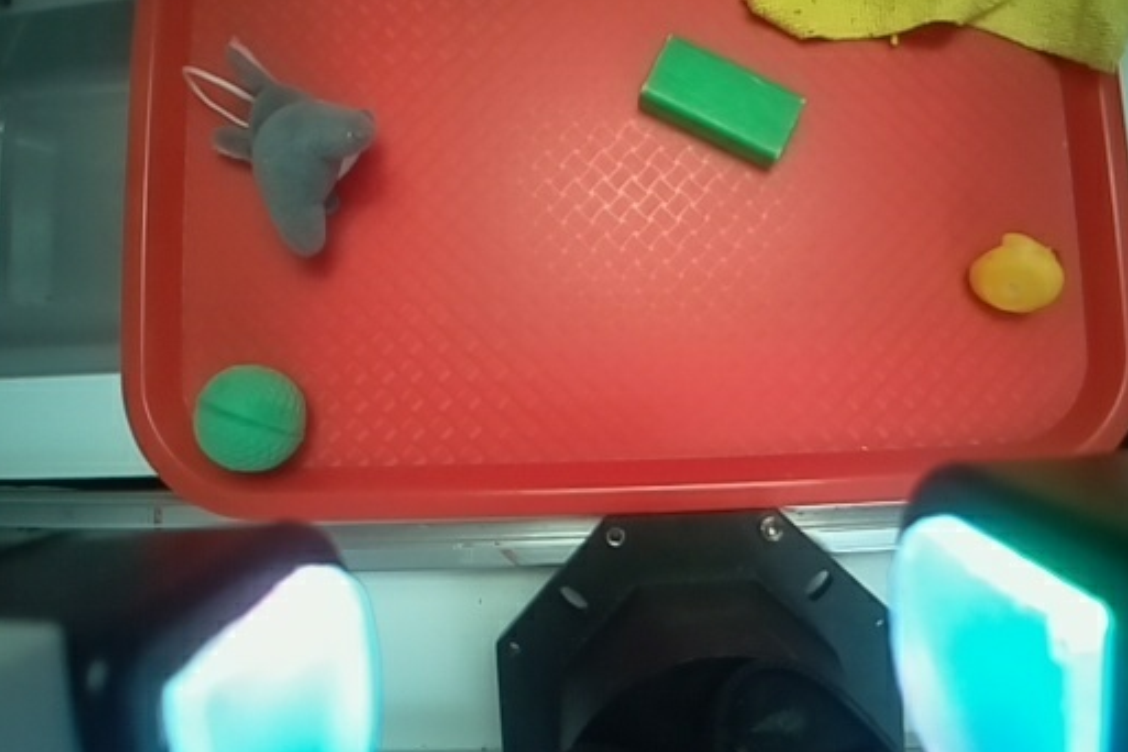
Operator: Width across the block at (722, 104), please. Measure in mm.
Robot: Around 34 mm across.
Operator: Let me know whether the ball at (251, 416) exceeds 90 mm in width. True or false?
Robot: false
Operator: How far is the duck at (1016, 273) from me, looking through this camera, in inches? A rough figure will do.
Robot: Around 11 in.
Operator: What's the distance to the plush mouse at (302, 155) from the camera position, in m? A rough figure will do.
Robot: The depth is 0.26 m.
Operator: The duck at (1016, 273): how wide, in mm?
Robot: That'd be about 33 mm.
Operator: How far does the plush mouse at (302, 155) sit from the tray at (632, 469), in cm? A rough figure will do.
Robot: ~17 cm
